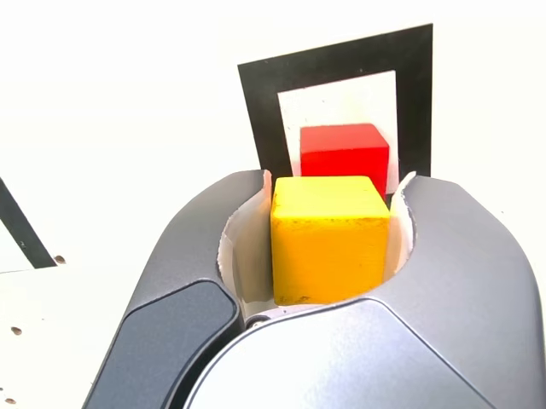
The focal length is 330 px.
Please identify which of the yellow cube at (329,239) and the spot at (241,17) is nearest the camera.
The yellow cube at (329,239).

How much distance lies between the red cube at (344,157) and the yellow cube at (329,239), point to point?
5.8 centimetres.

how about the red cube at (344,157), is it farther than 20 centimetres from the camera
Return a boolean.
False

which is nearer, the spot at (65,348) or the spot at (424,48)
The spot at (424,48).

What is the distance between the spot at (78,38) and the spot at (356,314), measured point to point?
19.6 centimetres.

